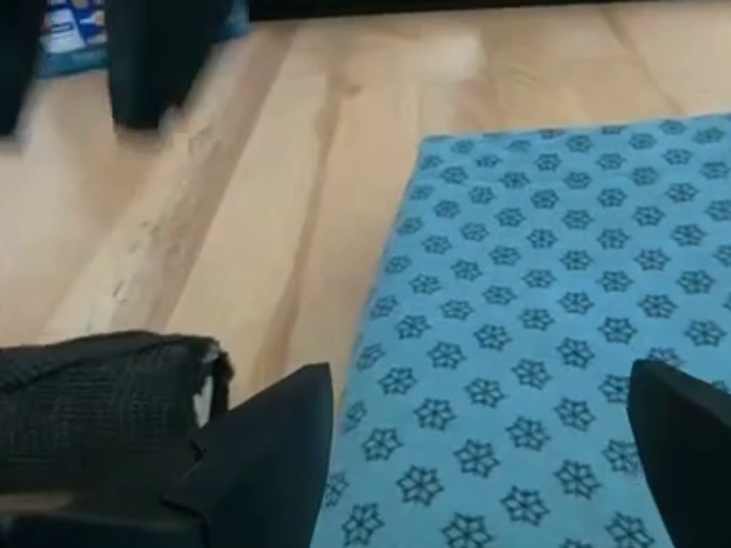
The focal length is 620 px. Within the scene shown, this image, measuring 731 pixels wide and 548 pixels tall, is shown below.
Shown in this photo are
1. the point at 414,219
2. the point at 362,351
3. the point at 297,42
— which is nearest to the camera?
the point at 362,351

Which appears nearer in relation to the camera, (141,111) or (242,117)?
(141,111)

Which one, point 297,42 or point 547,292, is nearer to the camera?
point 547,292

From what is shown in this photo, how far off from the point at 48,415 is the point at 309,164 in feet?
0.580

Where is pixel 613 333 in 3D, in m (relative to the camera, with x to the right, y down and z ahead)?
(0.062, 0.015, 0.150)

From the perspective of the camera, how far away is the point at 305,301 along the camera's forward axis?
220mm

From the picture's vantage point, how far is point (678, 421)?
0.084 metres

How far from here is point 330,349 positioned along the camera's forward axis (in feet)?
0.660

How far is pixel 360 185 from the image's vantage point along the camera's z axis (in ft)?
0.915

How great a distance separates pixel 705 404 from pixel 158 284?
7.88 inches

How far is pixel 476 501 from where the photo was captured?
12.0cm

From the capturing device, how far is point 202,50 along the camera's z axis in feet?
0.444

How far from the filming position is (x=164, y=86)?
13.4 centimetres

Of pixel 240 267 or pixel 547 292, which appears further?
pixel 240 267

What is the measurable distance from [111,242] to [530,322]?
0.183m

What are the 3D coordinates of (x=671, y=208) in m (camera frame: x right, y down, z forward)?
(0.091, -0.020, 0.177)

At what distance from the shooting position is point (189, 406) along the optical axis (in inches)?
6.18

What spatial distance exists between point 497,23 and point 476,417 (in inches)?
14.66

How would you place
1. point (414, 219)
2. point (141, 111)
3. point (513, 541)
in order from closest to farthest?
point (513, 541) < point (141, 111) < point (414, 219)

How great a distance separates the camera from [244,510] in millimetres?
69

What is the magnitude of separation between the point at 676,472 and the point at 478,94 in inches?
11.47

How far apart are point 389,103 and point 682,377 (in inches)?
10.89

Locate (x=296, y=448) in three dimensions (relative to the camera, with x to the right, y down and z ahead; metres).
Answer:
(-0.009, 0.024, 0.085)
